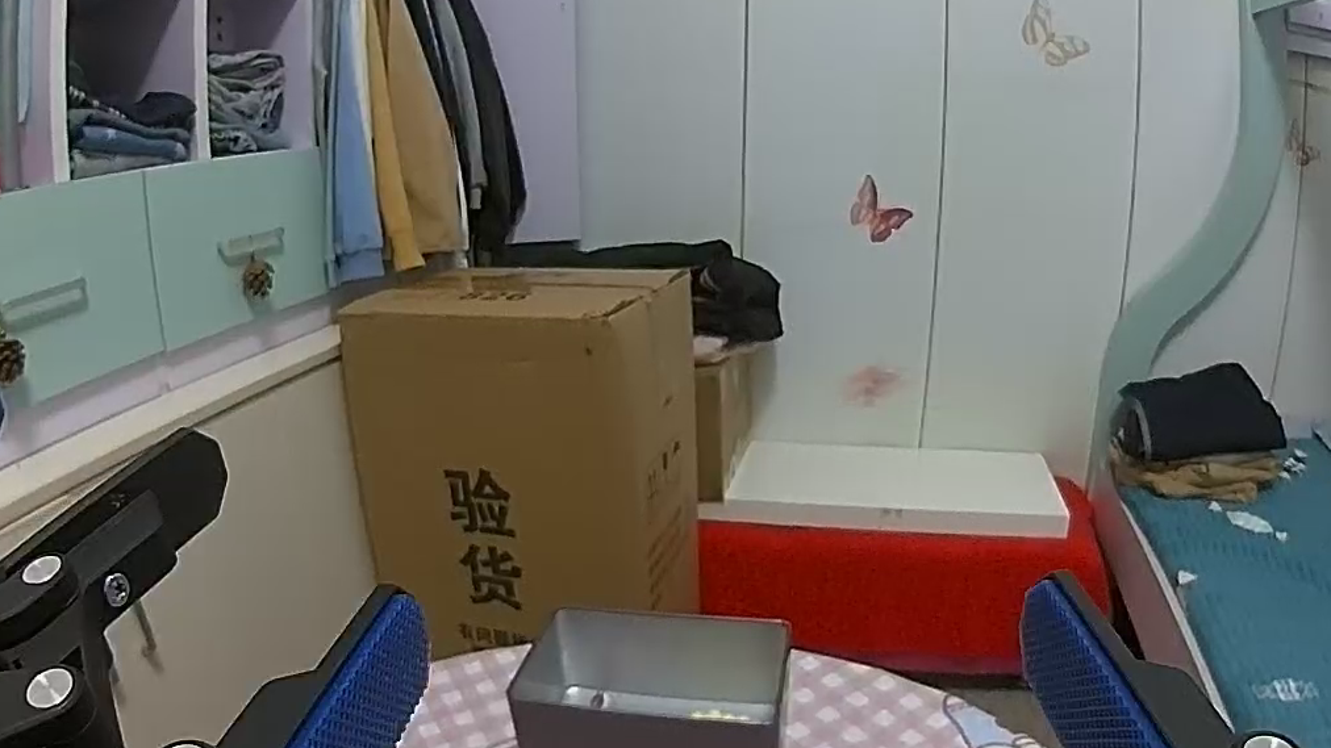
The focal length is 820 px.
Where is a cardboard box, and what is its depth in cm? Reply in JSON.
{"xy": [718, 377], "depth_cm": 142.2}
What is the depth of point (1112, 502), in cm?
145.2
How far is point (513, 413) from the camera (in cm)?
104.4
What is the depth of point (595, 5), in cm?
157.4
